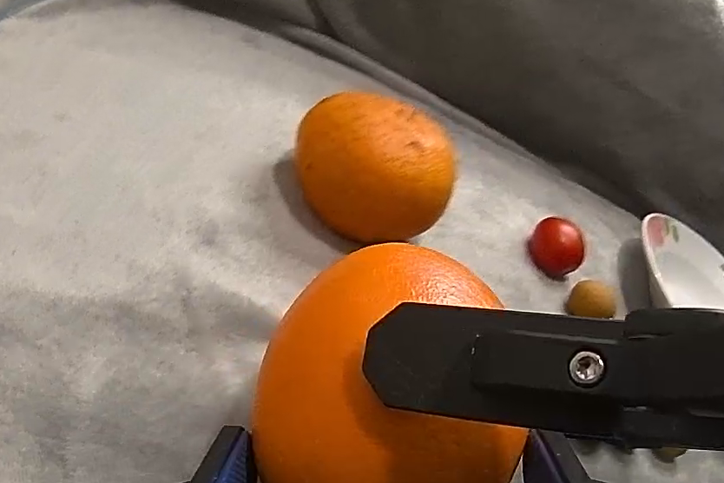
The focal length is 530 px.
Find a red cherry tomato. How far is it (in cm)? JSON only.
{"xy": [557, 246], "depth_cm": 28.2}
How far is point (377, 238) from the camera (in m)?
0.227
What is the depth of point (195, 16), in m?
0.297
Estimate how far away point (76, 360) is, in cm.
13.7
